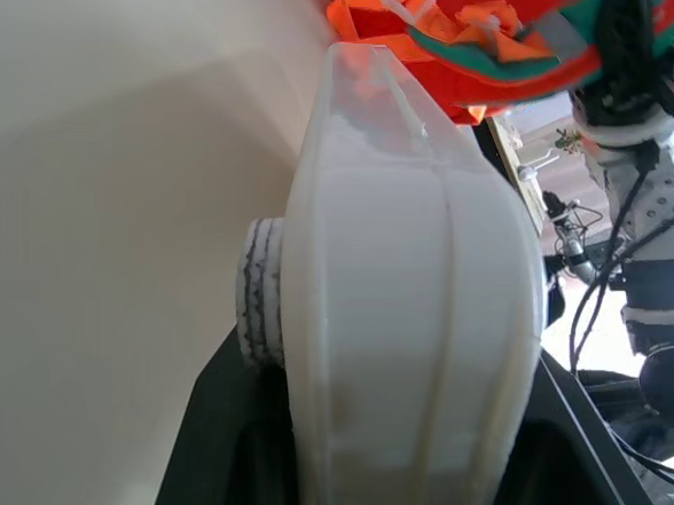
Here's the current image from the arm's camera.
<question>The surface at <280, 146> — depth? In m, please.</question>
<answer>0.192 meters</answer>
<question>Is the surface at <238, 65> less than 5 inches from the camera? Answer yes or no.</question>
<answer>no</answer>
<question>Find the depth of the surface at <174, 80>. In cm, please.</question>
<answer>15.3 centimeters</answer>
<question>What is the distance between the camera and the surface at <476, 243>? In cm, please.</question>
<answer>5.3 centimeters</answer>
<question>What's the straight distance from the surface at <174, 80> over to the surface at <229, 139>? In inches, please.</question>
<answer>1.1 inches</answer>
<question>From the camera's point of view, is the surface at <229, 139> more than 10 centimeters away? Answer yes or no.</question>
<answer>yes</answer>
